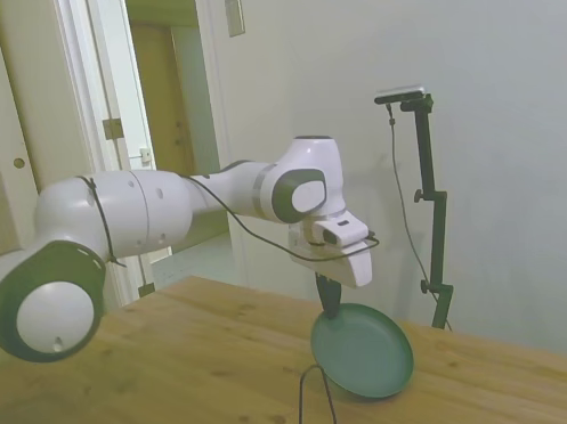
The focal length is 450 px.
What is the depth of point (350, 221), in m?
0.75
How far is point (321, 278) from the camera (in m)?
0.83
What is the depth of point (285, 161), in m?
0.69
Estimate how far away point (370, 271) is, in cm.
74.2
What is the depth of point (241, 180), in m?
0.72
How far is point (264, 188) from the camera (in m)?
0.68
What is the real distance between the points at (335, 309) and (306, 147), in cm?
32.3
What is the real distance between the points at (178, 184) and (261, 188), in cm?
16.5
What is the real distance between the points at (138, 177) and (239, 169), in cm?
24.3
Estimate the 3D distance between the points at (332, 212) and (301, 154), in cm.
11.6
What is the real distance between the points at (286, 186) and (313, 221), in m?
0.12
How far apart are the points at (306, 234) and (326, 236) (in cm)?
4.5
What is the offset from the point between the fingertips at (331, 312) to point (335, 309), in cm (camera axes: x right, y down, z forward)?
0.7, -0.8, -1.0
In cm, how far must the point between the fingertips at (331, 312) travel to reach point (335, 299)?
3.8
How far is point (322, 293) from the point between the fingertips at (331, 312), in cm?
4.5
